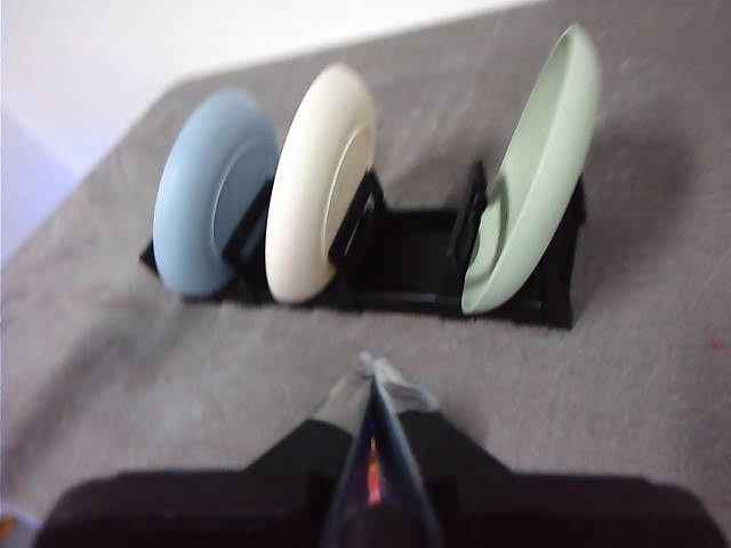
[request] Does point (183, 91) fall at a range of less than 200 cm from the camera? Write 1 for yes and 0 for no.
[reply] 1
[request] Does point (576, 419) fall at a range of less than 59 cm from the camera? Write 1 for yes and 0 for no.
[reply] 1
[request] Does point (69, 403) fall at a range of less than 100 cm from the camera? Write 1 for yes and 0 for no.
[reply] 1
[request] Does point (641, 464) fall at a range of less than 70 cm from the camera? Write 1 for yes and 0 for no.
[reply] 1
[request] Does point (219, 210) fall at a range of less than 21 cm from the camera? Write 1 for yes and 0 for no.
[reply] 0
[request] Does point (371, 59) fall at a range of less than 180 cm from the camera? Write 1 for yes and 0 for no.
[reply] 1
